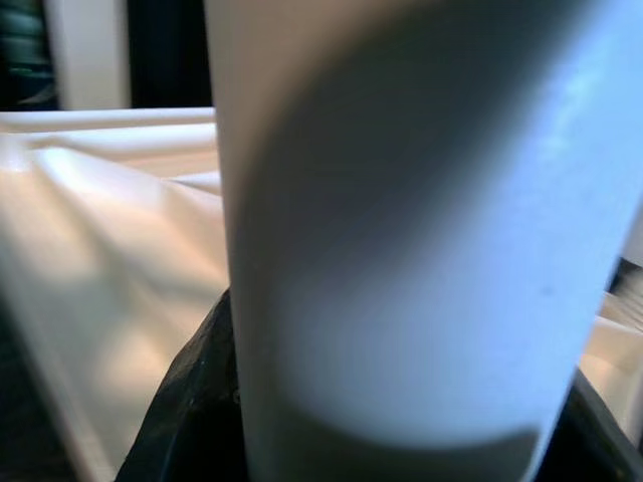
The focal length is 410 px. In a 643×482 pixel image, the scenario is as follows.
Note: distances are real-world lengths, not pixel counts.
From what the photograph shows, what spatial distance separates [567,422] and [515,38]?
5.4 cm

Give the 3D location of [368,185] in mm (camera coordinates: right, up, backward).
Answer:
(5, 6, -49)

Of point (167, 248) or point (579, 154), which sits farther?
point (167, 248)

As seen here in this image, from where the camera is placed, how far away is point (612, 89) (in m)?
0.05

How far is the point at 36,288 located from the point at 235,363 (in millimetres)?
234

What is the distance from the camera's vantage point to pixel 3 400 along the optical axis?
172 millimetres

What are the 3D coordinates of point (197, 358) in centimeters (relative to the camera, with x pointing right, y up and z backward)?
(-2.0, -2.0, -6.5)

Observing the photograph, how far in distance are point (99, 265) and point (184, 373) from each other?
245 millimetres

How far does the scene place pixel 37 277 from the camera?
0.25m

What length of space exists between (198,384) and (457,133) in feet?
0.17

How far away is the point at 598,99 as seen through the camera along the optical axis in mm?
46

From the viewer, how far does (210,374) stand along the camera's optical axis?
6.3cm

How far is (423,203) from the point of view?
0.05 meters

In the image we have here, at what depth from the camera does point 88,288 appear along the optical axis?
0.25m

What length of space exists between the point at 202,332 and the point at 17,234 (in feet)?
0.91

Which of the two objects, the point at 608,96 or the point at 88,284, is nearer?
the point at 608,96

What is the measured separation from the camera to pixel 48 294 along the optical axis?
23.7 centimetres

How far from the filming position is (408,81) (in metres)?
0.04

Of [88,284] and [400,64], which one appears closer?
[400,64]

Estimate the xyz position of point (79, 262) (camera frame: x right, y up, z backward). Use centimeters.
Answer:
(-16.3, -1.8, -27.0)

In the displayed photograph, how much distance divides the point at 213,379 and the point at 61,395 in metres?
0.16
